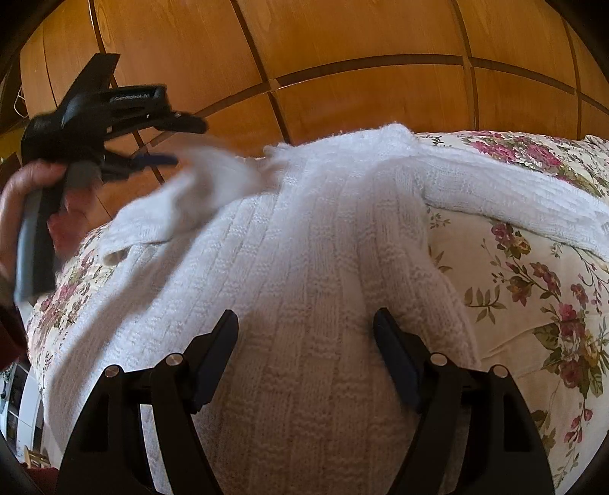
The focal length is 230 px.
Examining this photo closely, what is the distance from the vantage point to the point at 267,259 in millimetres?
163

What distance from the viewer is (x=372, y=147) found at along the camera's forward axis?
23.5 centimetres

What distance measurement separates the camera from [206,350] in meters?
0.079

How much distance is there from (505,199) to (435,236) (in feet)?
0.249

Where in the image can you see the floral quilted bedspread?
(533, 274)

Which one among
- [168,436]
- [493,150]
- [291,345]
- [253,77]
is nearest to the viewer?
[168,436]

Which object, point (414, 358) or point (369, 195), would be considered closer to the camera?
point (414, 358)

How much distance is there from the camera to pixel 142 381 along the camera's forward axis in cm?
6.3

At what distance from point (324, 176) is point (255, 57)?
376 mm

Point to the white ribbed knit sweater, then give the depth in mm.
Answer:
(305, 267), 147 mm

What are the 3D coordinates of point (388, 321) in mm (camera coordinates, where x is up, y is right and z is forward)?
(-28, 35, 94)

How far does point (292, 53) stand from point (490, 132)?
40.0cm

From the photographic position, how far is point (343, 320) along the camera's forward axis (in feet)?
0.375

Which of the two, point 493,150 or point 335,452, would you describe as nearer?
point 335,452

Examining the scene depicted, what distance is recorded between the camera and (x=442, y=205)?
169 mm

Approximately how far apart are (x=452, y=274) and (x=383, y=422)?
0.323 ft

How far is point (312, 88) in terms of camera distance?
15.60 inches

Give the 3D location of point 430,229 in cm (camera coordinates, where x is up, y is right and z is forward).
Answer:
(2.0, 9.1, 15.6)

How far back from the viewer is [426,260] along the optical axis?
120 millimetres
